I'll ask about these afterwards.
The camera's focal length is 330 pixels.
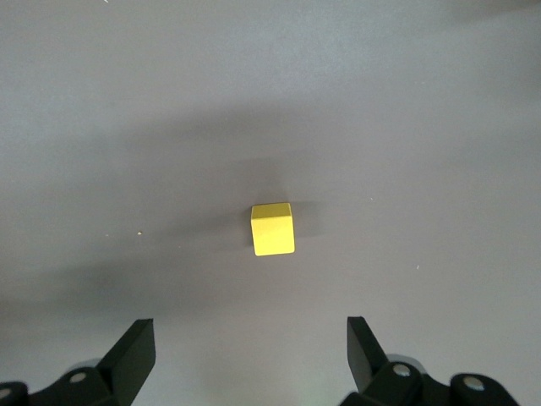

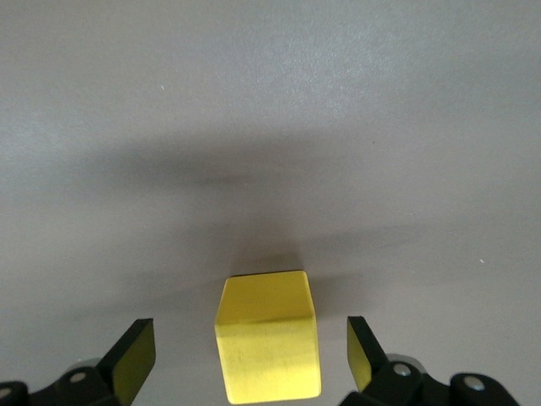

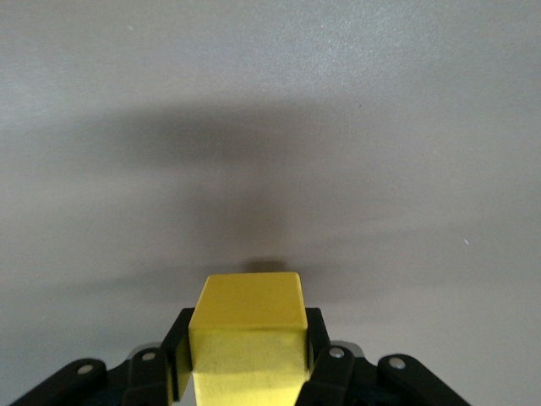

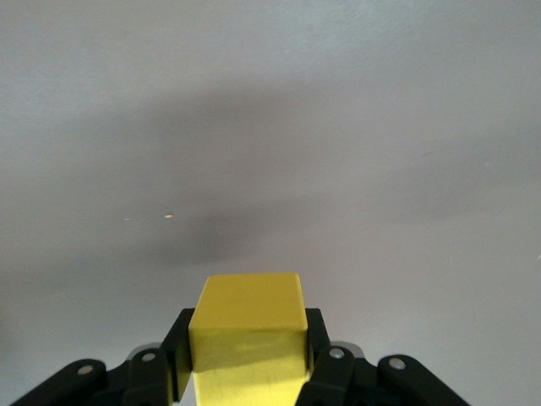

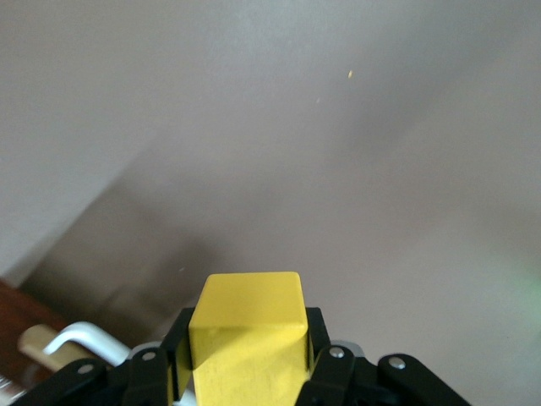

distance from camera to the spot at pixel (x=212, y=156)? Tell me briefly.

It's 14.8 inches away.

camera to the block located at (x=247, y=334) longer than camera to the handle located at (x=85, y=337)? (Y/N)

N.

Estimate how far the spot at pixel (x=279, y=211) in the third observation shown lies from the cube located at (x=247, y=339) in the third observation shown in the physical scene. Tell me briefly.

I'd say 2.9 inches.

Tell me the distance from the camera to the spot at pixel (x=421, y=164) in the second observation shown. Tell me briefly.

7.2 inches or so.

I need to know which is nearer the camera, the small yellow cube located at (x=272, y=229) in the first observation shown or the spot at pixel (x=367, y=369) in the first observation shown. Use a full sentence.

The nearer one is the spot at pixel (x=367, y=369) in the first observation shown.

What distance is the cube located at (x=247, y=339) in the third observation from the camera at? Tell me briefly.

5.2 inches from the camera.

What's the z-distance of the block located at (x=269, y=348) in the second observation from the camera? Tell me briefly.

Maybe 6.4 inches.

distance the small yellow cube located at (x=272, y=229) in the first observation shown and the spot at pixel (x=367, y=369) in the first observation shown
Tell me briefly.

Just about 11.0 inches.

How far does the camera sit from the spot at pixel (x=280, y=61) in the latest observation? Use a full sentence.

The camera is 14.0 inches from the spot at pixel (x=280, y=61) in the latest observation.

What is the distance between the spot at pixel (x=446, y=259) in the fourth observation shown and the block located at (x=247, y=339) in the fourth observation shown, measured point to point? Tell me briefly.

Best guess: 11.5 inches.

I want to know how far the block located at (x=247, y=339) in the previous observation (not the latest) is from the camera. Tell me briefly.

It's 5.3 inches away.

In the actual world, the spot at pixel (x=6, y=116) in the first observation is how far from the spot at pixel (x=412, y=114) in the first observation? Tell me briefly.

About 19.2 inches, straight-line.

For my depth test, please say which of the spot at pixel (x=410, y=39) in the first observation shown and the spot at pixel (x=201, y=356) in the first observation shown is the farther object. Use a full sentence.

The spot at pixel (x=201, y=356) in the first observation shown, it's more distant.

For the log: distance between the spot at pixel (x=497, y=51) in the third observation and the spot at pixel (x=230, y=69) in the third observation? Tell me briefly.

Estimated: 5.1 inches.

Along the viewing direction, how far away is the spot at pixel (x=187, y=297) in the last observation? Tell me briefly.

I'd say 16.7 inches.

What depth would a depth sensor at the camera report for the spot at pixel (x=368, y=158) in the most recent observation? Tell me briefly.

Its depth is about 15.6 inches.

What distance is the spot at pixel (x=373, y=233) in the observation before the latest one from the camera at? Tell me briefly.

I'd say 13.4 inches.

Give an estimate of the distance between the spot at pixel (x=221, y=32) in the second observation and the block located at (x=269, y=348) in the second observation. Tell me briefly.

6.3 inches or so.

